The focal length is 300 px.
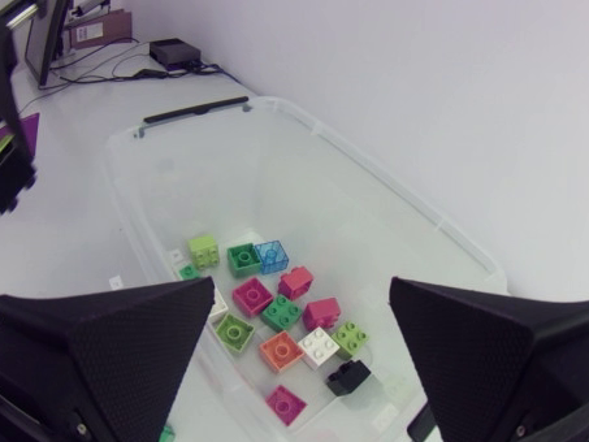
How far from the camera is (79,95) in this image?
1.986 feet

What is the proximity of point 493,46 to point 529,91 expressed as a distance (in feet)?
0.278

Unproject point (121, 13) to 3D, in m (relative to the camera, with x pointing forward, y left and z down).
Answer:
(1.392, 1.209, -1.397)

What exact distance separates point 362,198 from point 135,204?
0.587 ft

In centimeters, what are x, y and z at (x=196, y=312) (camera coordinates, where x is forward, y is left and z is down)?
(9.1, 3.2, 3.0)

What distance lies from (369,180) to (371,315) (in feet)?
0.446

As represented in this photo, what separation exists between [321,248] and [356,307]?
0.072 metres

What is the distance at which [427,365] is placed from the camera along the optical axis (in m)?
0.074

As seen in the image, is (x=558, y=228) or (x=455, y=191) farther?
(x=455, y=191)

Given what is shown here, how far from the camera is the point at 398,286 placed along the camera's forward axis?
99mm

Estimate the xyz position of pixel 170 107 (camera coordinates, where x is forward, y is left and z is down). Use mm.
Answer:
(608, 289, -260)

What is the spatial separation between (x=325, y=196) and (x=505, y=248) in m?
0.345

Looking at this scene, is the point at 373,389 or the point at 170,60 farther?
the point at 170,60

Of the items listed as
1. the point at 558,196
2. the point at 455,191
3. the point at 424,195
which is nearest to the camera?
the point at 558,196

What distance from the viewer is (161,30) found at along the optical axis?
109.9cm

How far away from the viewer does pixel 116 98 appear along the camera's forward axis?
23.99 inches

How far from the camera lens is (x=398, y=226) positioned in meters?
0.230

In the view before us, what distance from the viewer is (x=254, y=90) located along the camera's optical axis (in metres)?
0.743

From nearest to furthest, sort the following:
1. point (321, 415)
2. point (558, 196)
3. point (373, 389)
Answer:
point (321, 415)
point (373, 389)
point (558, 196)

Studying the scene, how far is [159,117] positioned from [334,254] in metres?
0.209

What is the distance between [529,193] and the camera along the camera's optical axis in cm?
33.9

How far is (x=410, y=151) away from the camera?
48.1cm

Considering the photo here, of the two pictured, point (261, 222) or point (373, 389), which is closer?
point (373, 389)
